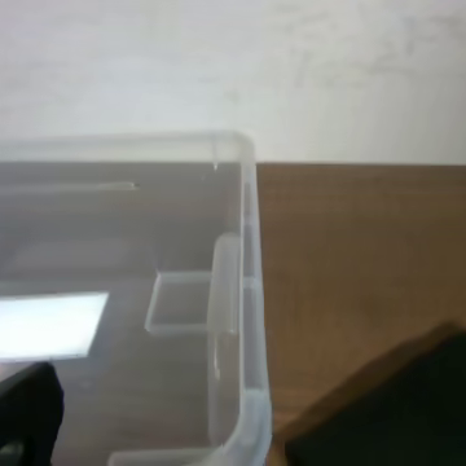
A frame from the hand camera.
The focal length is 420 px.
<question>Do you know how far the fingertips are from the black garment near (x=458, y=387)?</question>
<answer>260 mm.</answer>
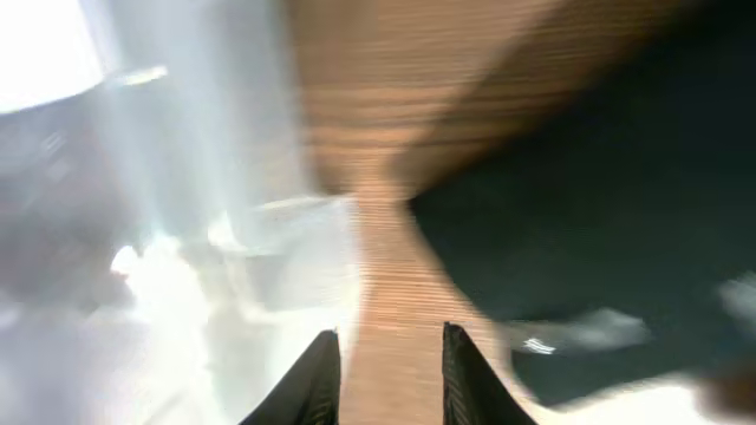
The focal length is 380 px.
<question>Do you know how far the fingertips are from the black folded garment near (x=591, y=236)?</question>
<answer>137 mm.</answer>
